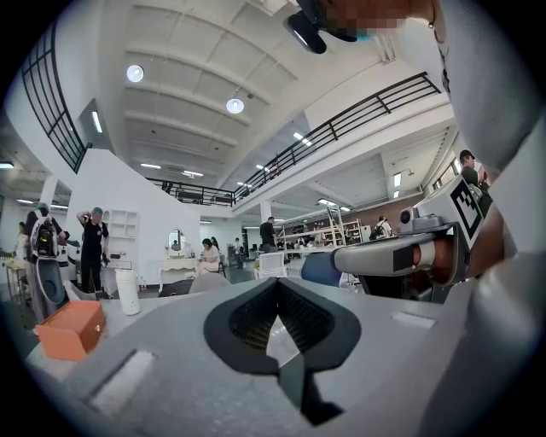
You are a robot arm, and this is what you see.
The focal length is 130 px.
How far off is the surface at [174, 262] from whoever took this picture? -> 249.3 centimetres
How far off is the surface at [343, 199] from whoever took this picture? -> 500.5 centimetres
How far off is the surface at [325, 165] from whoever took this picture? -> 258.4 centimetres
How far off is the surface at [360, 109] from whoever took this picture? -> 213.6 centimetres
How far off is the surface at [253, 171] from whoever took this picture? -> 819.8 centimetres
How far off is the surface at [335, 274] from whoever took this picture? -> 118.6 centimetres
